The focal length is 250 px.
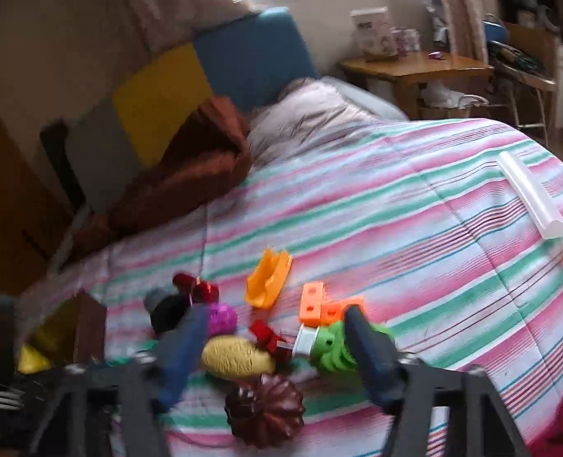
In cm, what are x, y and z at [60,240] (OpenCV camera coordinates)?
(-133.4, 5.0, 109.4)

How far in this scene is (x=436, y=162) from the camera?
12.62 inches

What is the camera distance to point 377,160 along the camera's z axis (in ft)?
1.196

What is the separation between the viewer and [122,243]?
45.1 centimetres

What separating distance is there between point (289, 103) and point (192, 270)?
1.620 feet

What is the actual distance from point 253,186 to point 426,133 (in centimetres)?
32.7

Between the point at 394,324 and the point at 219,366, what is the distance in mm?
159

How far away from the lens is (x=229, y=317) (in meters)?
0.235

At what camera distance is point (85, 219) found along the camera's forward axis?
2.892 ft

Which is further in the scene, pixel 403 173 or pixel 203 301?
pixel 403 173

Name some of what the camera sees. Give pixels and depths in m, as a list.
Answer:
- green round toy (329, 349): 0.164 m

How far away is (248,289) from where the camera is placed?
0.250 metres

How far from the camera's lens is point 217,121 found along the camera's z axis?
449 mm

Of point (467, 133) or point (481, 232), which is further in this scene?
point (467, 133)

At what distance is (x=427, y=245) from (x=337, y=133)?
0.299 m

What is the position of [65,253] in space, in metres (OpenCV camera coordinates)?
(-0.841, 0.084, 0.713)

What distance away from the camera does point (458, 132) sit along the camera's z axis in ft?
1.163

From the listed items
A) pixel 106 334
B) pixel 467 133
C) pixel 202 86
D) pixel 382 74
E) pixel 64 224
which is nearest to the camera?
pixel 106 334
